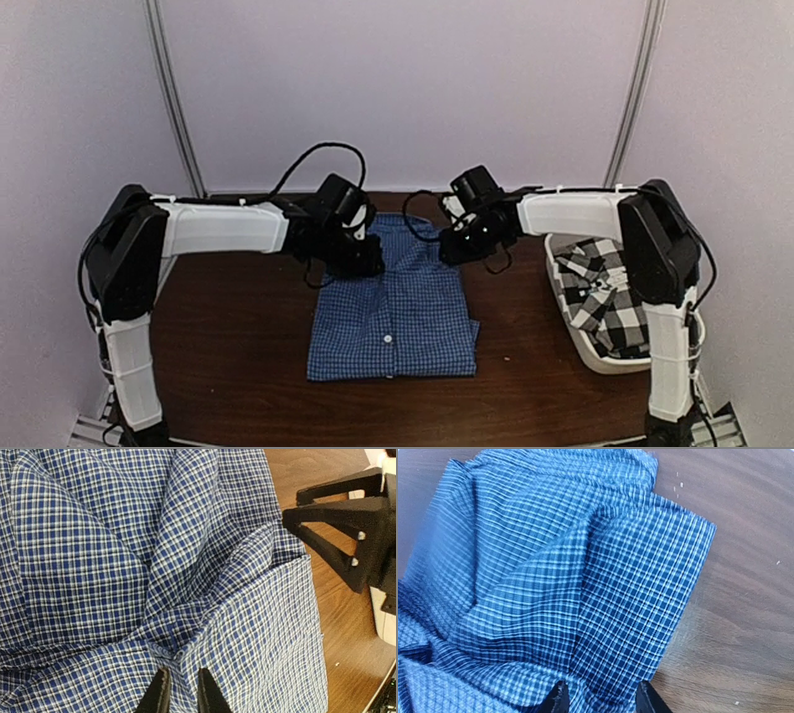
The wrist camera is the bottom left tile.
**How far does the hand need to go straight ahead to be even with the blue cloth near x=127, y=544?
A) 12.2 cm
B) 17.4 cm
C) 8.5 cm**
C) 8.5 cm

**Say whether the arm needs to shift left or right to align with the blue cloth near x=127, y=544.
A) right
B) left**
B) left

